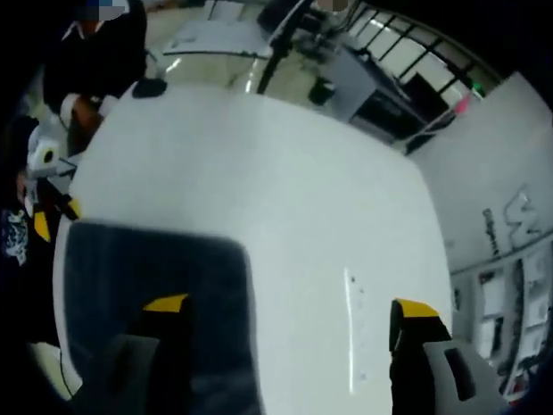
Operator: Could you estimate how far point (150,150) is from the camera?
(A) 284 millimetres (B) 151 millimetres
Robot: (A) 284 millimetres
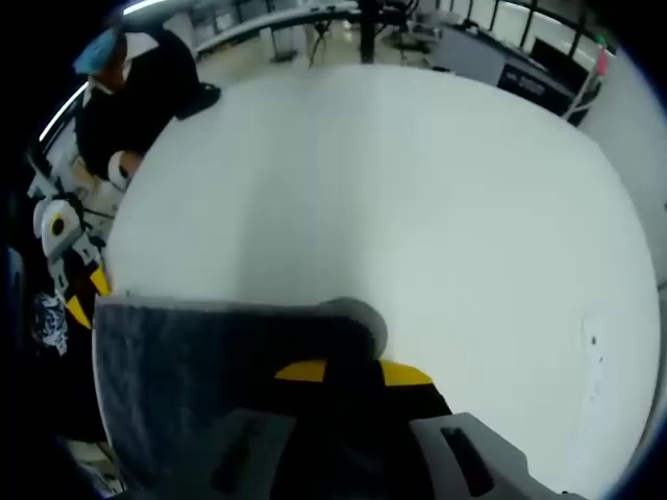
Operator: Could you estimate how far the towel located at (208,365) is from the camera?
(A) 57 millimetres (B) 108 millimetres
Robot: (B) 108 millimetres
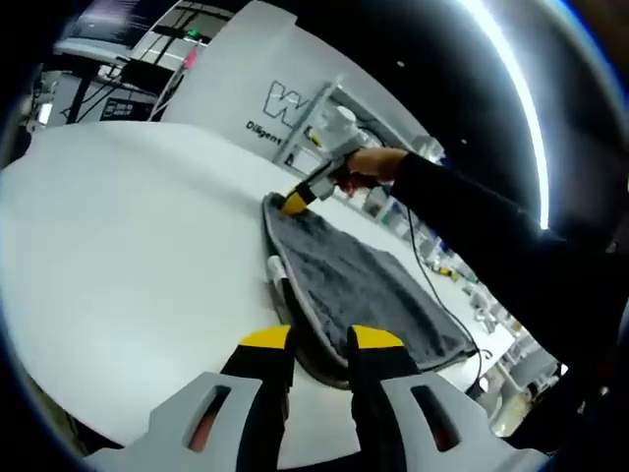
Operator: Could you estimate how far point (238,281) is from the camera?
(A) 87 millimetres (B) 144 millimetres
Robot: (B) 144 millimetres
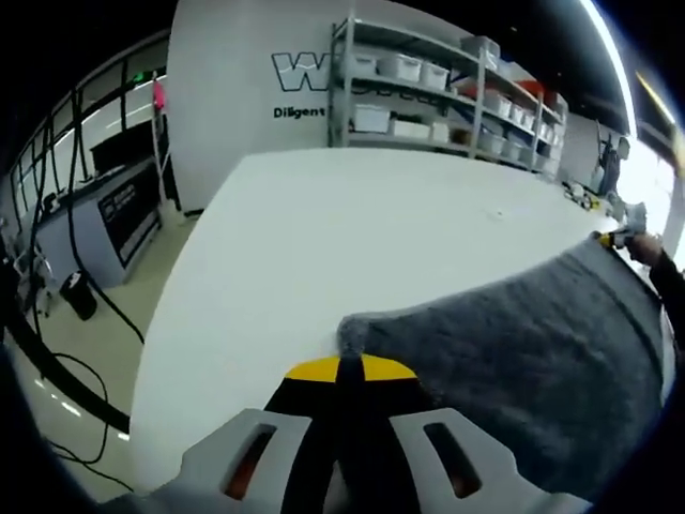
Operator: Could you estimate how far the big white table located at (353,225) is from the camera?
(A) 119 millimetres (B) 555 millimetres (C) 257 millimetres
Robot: (C) 257 millimetres
